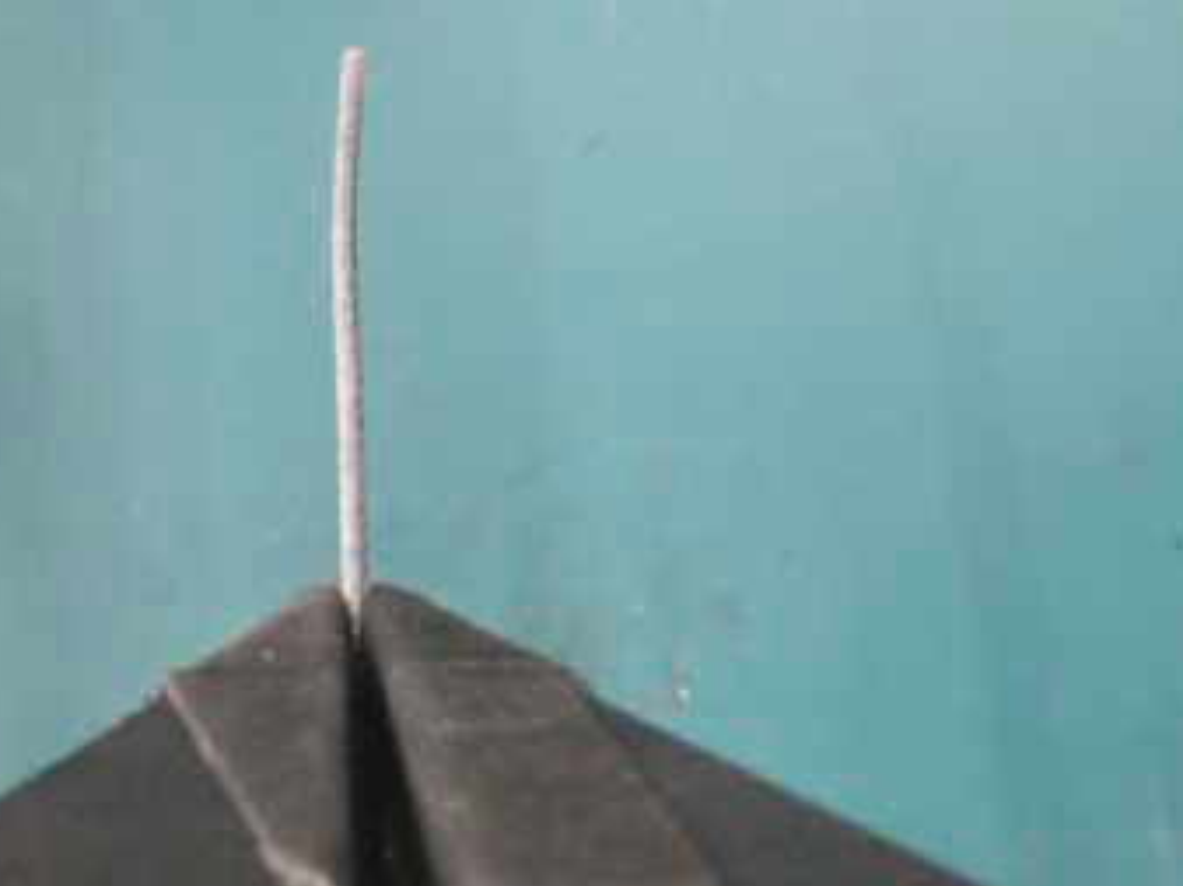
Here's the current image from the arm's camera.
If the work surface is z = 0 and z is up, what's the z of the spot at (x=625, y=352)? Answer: 0mm.
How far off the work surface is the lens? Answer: 265mm.
